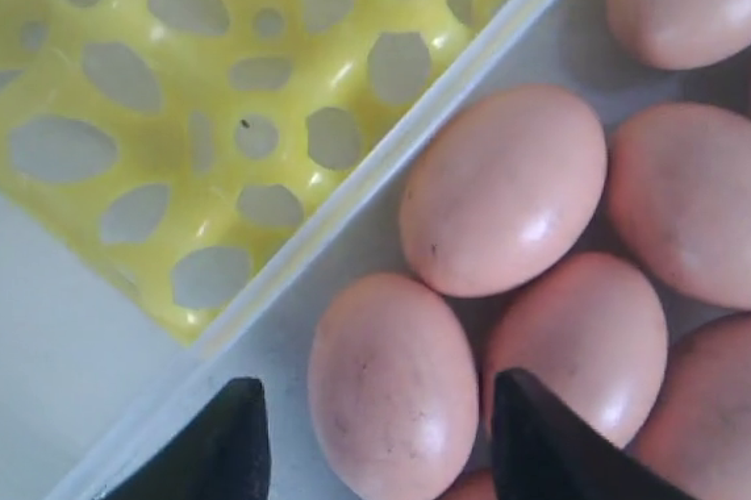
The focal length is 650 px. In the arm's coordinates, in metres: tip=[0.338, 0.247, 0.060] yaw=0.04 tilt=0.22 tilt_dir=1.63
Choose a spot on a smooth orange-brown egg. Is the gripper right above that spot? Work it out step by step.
Smooth orange-brown egg: at (716, 437)
Spot straight below the gripper: (375, 371)
Error right in the image ≈ 0.078 m
Error up in the image ≈ -0.014 m
Image right, in the arm's axes = (cos(yaw), sin(yaw)) = (cos(0.04), sin(0.04)) = (0.999, 0.040)
Image up, in the arm's axes = (-sin(yaw), cos(yaw)) = (-0.040, 0.999)
Move = error right × image right + error up × image up = 0.078 × (0.999, 0.040) + (-0.014) × (-0.040, 0.999) = (0.078, -0.011) m
Target = tip + move = (0.338, 0.247) + (0.078, -0.011) = (0.416, 0.236) m
Distance to move = √(0.078² + (-0.011)²) = 0.079 m
Lined up (within 0.02 m)? 0.079 ≥ 0.02, so no
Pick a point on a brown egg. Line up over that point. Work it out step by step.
Brown egg: at (587, 329)
Spot straight below the gripper: (375, 371)
Error right in the image ≈ 0.048 m
Error up in the image ≈ 0.010 m
Image right, in the arm's axes = (cos(yaw), sin(yaw)) = (cos(0.04), sin(0.04)) = (0.999, 0.040)
Image up, in the arm's axes = (-sin(yaw), cos(yaw)) = (-0.040, 0.999)
Move = error right × image right + error up × image up = 0.048 × (0.999, 0.040) + 0.010 × (-0.040, 0.999) = (0.048, 0.012) m
Target = tip + move = (0.338, 0.247) + (0.048, 0.012) = (0.386, 0.259) m
Distance to move = √(0.048² + 0.012²) = 0.049 m
Lined up before the move (within 0.02 m)? 0.049 ≥ 0.02, so no
